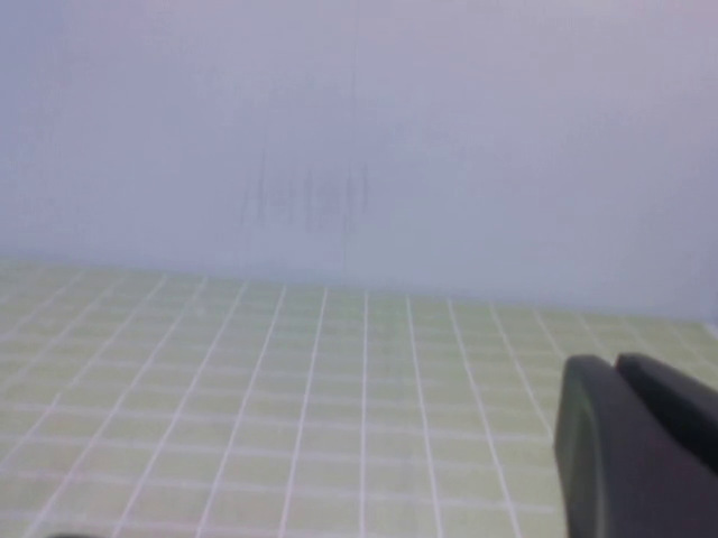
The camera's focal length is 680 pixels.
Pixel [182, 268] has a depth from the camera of 81 cm.
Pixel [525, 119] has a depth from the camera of 72 cm.
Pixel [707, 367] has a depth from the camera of 66 cm.
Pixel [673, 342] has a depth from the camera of 71 cm.
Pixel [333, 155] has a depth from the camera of 75 cm.
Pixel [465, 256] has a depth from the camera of 78 cm.
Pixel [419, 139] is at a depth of 73 cm.
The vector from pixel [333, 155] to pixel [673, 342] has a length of 41 cm.
